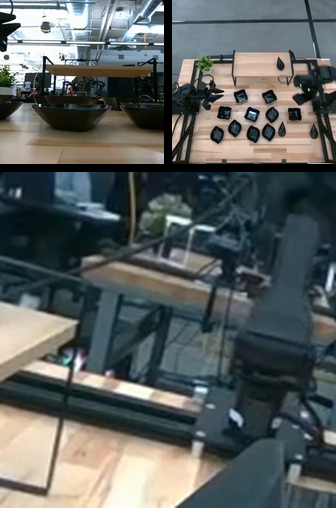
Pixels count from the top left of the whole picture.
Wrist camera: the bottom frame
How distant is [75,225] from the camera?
3.956 meters

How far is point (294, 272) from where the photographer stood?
2.304 feet

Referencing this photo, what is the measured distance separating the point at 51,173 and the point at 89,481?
3513 millimetres

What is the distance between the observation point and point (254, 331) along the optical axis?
0.718 m

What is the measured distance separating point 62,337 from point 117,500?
161mm

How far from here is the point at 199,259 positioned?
7.412ft

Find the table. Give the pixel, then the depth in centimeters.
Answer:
(178, 287), 206.9 centimeters

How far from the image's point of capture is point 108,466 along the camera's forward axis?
2.209 ft

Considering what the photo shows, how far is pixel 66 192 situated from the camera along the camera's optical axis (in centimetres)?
394.6

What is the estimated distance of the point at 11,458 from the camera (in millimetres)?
652

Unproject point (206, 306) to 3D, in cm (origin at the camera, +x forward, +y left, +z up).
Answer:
(202.0, -11.7, 9.8)

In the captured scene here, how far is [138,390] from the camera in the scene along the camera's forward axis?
89.8cm

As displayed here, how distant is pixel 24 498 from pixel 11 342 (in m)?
0.171

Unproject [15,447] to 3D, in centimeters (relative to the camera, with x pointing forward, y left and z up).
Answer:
(67.5, 13.7, -10.1)

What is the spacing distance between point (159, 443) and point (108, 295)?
153.8cm
